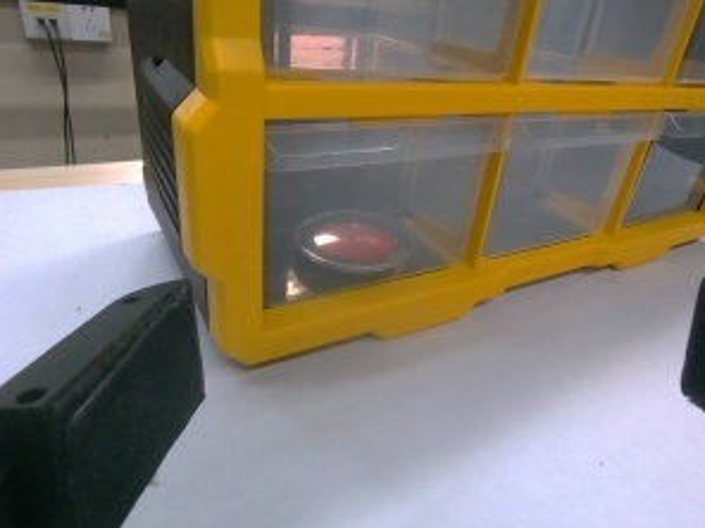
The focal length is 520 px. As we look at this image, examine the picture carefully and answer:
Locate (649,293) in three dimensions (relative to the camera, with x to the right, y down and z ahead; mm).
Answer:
(189, 19, 316)

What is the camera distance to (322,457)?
0.625 ft

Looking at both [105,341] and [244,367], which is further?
[244,367]

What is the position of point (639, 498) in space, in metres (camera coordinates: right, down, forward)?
(0.108, 0.088, 0.186)

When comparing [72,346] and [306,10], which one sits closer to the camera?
[72,346]

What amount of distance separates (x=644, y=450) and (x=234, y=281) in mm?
179

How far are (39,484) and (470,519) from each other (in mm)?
151

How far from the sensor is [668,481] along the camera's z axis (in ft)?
0.633

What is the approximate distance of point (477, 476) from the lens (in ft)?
0.618

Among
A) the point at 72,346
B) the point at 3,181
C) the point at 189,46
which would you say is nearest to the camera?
the point at 72,346

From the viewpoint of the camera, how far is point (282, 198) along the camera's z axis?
0.208 m

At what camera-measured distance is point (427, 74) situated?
0.204m

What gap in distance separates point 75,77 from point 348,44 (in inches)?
53.14

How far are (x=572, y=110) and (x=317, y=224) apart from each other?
0.453 feet

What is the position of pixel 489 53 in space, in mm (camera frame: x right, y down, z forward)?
(58, -89, 214)

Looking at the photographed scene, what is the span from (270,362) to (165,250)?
0.364ft

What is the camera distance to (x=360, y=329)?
9.33 inches

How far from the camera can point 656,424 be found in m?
0.219

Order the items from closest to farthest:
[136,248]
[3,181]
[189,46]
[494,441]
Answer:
[189,46] → [494,441] → [136,248] → [3,181]

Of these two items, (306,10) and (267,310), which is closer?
(306,10)

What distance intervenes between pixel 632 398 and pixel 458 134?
14.6 cm

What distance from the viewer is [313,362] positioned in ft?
0.763

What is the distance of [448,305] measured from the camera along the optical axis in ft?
0.854
